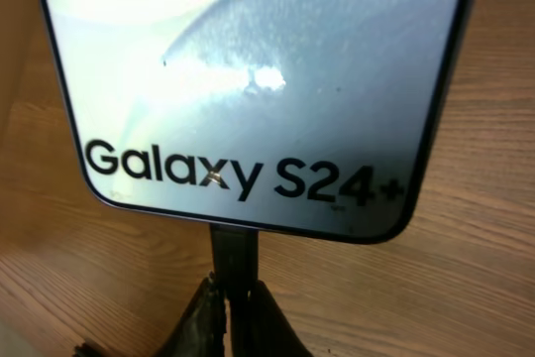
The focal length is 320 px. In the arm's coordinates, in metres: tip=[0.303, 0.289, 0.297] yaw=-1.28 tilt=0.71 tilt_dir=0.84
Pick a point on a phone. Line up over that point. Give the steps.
Phone: pixel (254, 105)
Going straight down, the gripper lands at: (350, 247)
Gap right in the image ≈ 0.019 m, ignoring height (the point only appears left of the landing spot because of the viewpoint)
Gap up in the image ≈ 0.042 m
Image right, in the arm's axes = (cos(yaw), sin(yaw)) = (cos(-1.28), sin(-1.28)) = (0.287, -0.958)
Image up, in the arm's axes = (-sin(yaw), cos(yaw)) = (0.958, 0.287)
Move = gap right × image right + gap up × image up = 0.019 × (0.287, -0.958) + 0.042 × (0.958, 0.287) = (0.046, -0.006) m
Target = tip + move = (0.303, 0.289) + (0.046, -0.006) = (0.349, 0.283) m
Distance to move = √(0.046² + (-0.006)²) = 0.046 m
Lined up already (within 0.02 m)? 0.046 ≥ 0.02, so no
